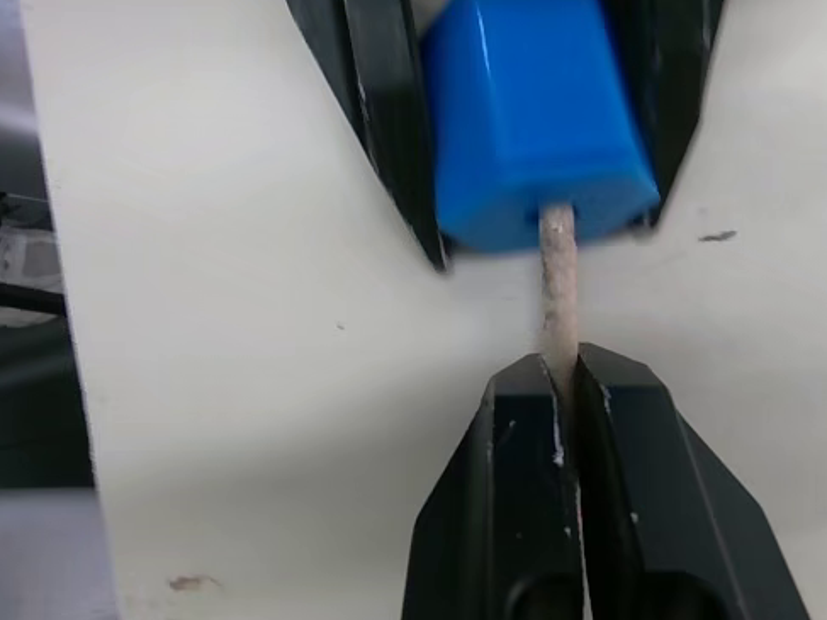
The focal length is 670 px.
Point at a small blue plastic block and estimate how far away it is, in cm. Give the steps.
Position in the image: (532, 116)
Edge pixels: (433, 118), (628, 101)
Size in pixels = sqrt((628 - 433)^2 + (118 - 101)^2) = 196 px
Actual size: about 2.7 cm
Distance = focal length * actual size / size in pixels = 670 * 2.7 / 196 = 9.2 cm
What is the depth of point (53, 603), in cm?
21.7
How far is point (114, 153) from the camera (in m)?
0.11
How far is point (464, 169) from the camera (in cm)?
9.0
